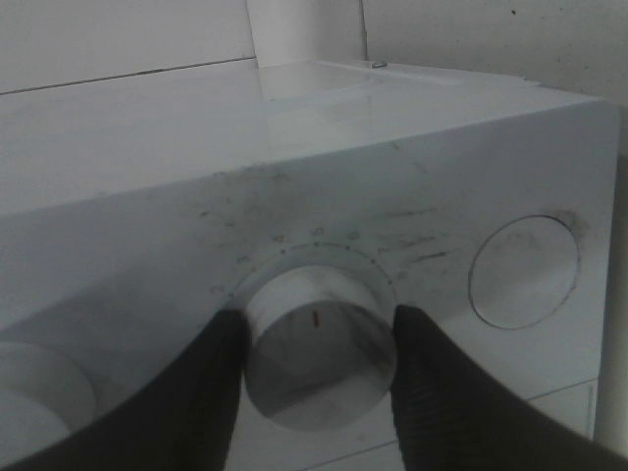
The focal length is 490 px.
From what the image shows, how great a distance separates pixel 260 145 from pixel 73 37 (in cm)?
71.0

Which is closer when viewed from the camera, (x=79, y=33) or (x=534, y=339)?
(x=534, y=339)

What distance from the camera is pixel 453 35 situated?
0.797ft

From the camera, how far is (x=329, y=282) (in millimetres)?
117

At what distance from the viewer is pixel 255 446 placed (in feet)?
0.45

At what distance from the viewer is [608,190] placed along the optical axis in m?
0.14

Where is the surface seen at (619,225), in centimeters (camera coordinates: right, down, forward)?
(10.1, 0.3, 16.4)

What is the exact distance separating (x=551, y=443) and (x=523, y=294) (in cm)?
8.4

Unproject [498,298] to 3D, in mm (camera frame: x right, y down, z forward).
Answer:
(53, 24, 142)

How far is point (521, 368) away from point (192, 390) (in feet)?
0.37

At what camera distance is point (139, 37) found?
0.74 meters

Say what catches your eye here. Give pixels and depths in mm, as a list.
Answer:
- round button (522, 272): 141 mm

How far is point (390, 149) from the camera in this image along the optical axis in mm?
120

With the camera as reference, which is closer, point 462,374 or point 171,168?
point 462,374

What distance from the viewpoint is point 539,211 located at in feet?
0.45

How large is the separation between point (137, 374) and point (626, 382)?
166 mm

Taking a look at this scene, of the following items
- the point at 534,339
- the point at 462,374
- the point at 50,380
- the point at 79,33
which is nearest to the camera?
the point at 462,374

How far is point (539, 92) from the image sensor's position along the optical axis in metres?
0.15
